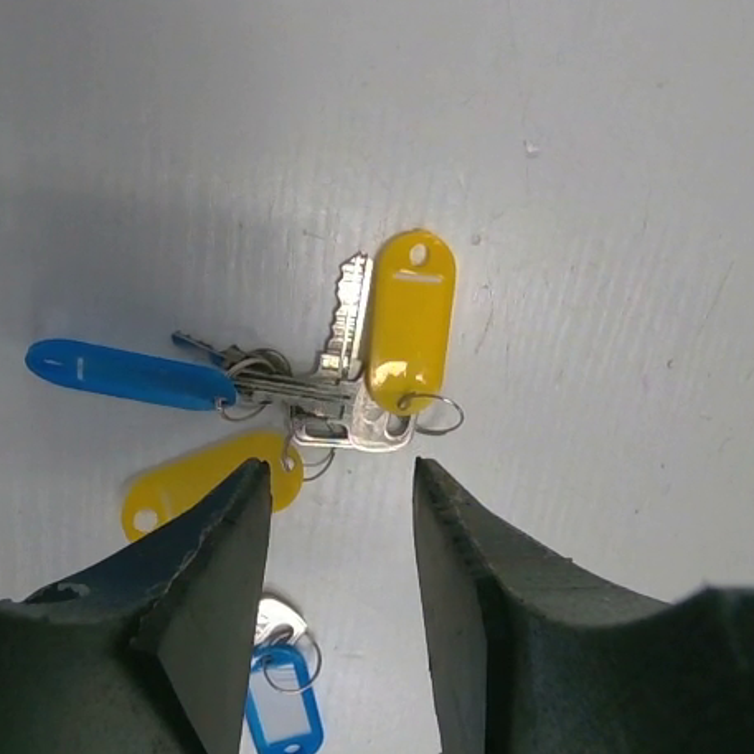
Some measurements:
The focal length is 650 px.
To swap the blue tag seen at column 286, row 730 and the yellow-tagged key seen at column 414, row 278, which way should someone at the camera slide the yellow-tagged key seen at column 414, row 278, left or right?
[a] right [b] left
b
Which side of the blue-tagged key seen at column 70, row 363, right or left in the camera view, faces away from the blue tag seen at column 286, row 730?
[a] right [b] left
b
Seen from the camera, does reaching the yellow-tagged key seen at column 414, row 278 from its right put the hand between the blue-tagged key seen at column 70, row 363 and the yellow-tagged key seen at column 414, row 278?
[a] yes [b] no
b
